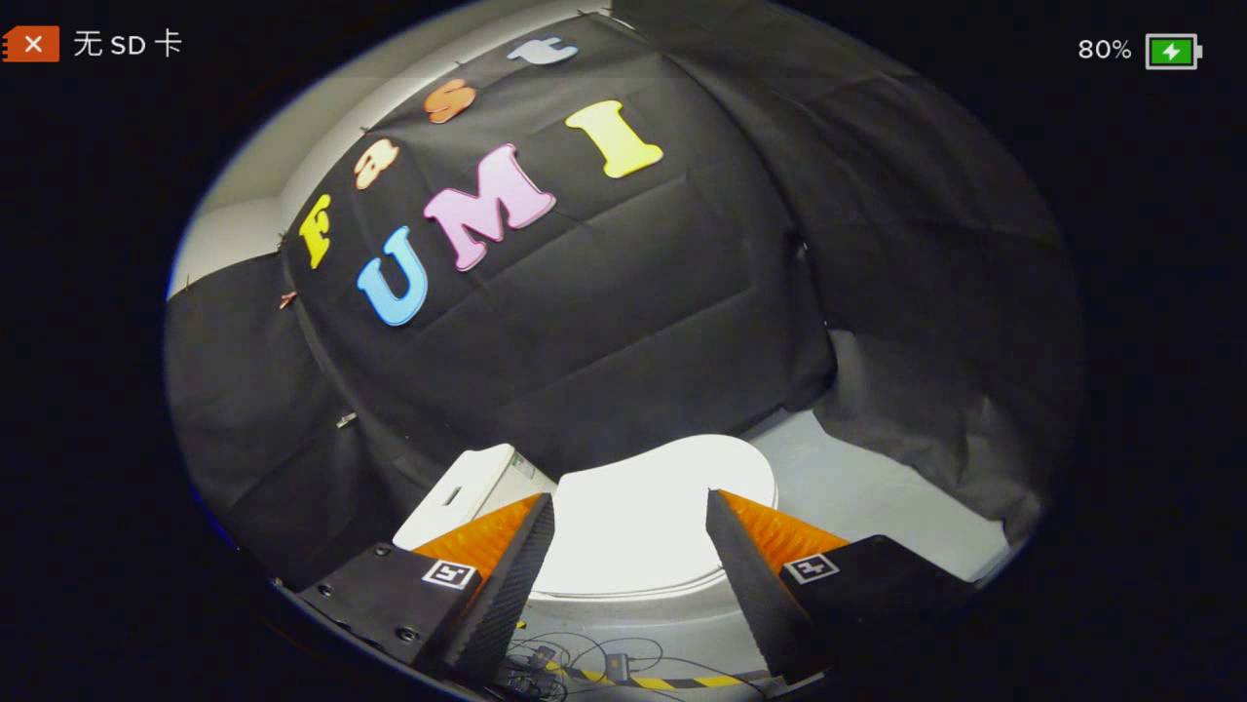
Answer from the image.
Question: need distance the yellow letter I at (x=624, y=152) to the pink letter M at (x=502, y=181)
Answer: Looks like 339mm.

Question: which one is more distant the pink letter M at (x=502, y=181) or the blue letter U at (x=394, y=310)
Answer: The farther one is the blue letter U.

